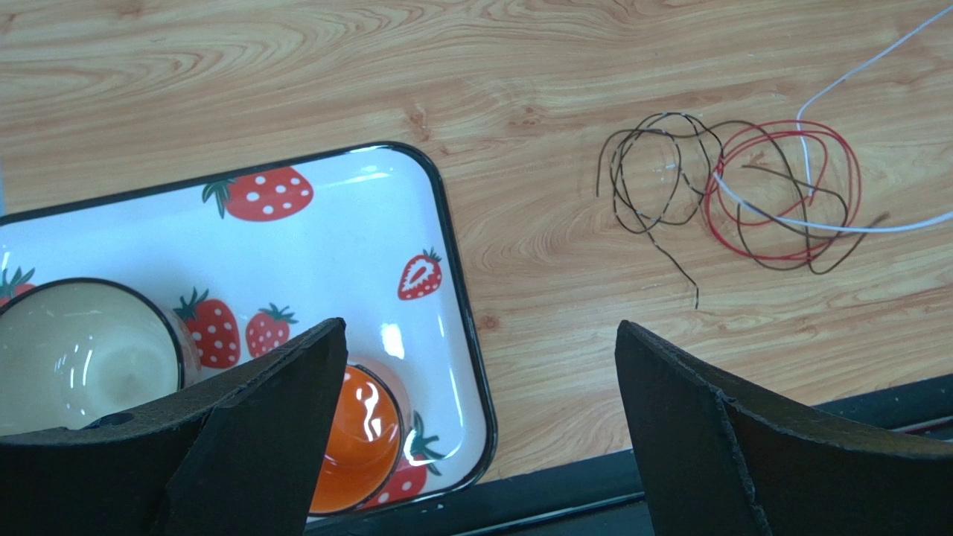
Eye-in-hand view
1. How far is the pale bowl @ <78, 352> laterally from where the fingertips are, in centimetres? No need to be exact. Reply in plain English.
To be in line with the pale bowl @ <78, 352>, the fingertips should slide 28 centimetres to the left.
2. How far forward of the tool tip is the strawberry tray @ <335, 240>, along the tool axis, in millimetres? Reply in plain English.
Projected onto the approach axis, the distance from the fingertips to the strawberry tray @ <335, 240> comes to 175 millimetres.
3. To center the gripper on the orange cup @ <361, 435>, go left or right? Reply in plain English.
Aligning the TCP with the orange cup @ <361, 435> requires a shift to the left.
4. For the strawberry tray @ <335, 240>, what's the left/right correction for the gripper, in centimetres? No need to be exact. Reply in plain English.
The arm's lateral step to align the jaws with the strawberry tray @ <335, 240> is 11 centimetres to the left.
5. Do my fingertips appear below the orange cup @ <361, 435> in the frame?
No.
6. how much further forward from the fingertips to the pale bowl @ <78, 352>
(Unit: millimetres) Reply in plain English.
The remaining forward travel before the fingers are even with the pale bowl @ <78, 352> is 83 millimetres.
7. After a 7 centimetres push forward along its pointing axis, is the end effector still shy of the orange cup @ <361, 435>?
no
